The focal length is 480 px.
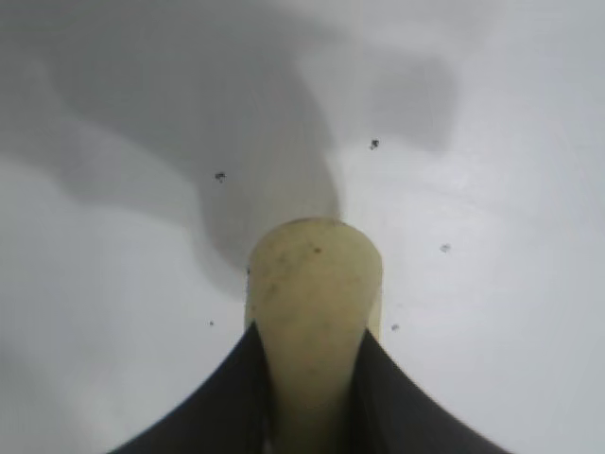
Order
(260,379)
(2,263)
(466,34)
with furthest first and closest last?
(2,263) > (466,34) > (260,379)

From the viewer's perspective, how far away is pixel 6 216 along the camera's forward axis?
0.485ft

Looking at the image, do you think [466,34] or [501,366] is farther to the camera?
[501,366]

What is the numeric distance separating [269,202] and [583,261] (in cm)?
9.9

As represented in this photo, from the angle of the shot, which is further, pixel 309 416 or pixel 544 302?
pixel 544 302

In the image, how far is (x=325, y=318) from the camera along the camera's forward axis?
0.10 m

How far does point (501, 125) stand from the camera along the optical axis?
13.3cm

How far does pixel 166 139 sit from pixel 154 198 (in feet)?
0.06

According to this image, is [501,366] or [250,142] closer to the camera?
[250,142]

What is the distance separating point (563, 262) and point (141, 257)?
13.2 cm

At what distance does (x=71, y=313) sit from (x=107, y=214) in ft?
0.14

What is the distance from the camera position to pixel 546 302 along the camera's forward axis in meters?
0.16

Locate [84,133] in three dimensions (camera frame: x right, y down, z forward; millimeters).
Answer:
(-61, -23, 136)

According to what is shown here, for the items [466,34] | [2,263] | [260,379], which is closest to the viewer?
[260,379]

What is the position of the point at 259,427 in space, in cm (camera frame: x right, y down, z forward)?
(-0.7, 3.1, 7.2)

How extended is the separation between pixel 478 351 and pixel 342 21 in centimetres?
11.8

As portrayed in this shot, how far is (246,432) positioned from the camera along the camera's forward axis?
68 mm

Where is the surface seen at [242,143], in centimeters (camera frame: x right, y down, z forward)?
(-1.8, -2.1, 13.6)

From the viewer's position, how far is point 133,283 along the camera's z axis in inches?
6.23

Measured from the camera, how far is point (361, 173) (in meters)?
0.14

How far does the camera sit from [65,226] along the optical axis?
149 millimetres

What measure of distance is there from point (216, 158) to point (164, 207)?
2.3 centimetres

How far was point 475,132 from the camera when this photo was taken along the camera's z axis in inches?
5.27
